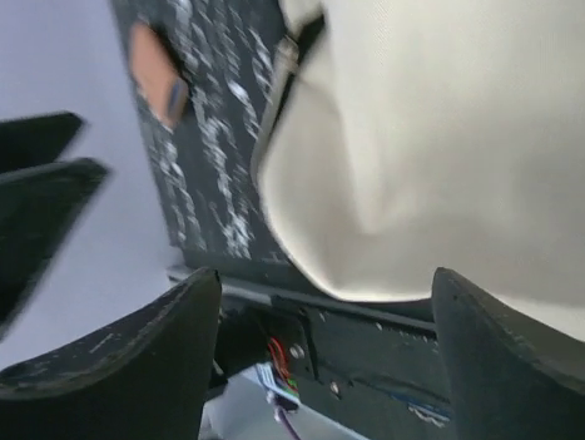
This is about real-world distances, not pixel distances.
Input: Say how far the point at (222, 105) is from the point at (502, 339).
Output: 47.2 centimetres
Input: Give the depth of the point at (502, 339) relative to the camera.
Output: 8.9 centimetres
Input: From where this photo was taken, how far away is the point at (502, 324)?
Output: 9.6 centimetres
Input: how far the point at (149, 225) from the point at (293, 421)
Output: 38.7 centimetres
Input: Report the point-to-point distance between the point at (502, 324) and the point at (160, 144).
Output: 66.4 centimetres
Input: Camera-to-point at (160, 144) range?
Output: 70.6 centimetres
Input: closer one? the point at (165, 119) / the point at (149, 225)
Output: the point at (165, 119)
Input: depth of the point at (222, 105)
Output: 52.5 centimetres
